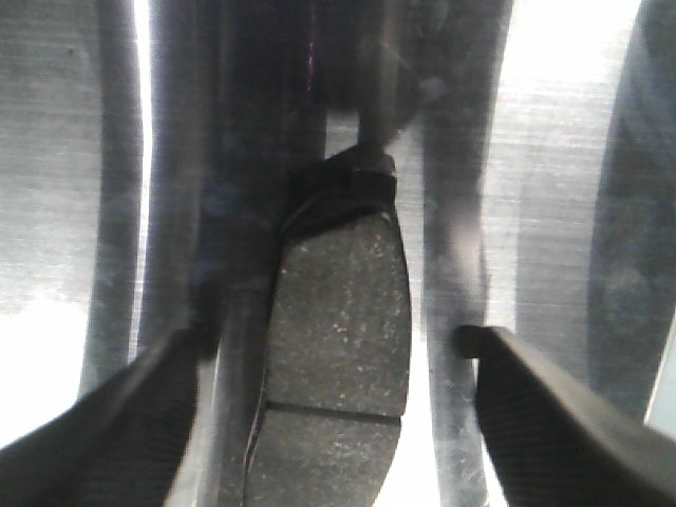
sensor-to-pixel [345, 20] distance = 4.6 in
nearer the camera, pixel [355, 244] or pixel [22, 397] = pixel [355, 244]
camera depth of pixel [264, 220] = 5.1 in
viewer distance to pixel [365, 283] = 4.7 in
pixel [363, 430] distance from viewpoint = 5.0 in
